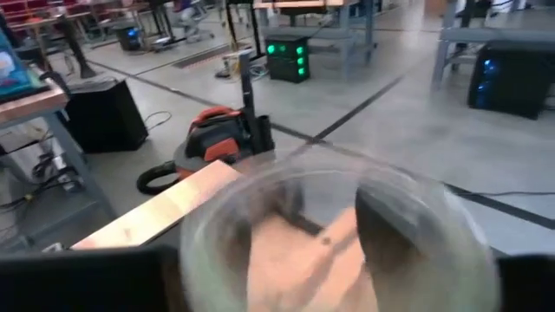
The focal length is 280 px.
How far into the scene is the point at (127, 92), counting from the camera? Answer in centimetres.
approx. 230 centimetres

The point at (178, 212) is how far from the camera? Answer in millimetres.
approx. 508 millimetres

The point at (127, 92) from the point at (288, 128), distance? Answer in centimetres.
approx. 136 centimetres

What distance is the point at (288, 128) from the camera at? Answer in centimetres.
approx. 242 centimetres

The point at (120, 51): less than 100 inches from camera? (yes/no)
no

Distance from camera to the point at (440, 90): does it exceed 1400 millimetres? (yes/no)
yes

